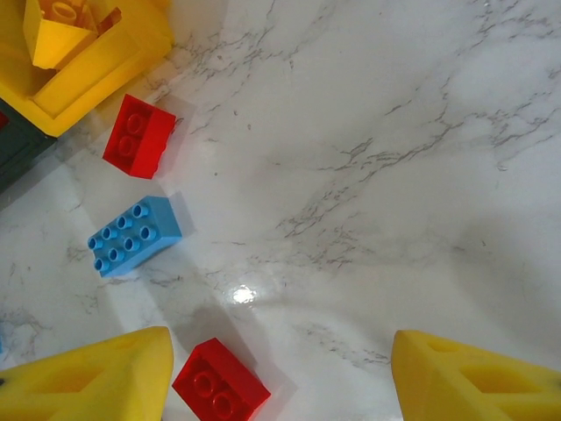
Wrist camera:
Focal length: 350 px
Query: Which side edge of the frame is the blue eight-stud brick at x=133, y=235 closest to: right or left?
Result: Left.
Query: To nudge the blue eight-stud brick at x=133, y=235 with the gripper, which way should the gripper head, right or left, from the camera's view?
Result: Left.
Query: Suppose the image is cut down the middle and the two halves trade places. Would the part of the yellow bin at x=96, y=70 then sit in the right-hand half?
Result: Yes.
Query: Of the two upright gridlines in a rule-of-thirds overlay, which one, left or right, is closer to the yellow bin at x=96, y=70?
Result: Left.
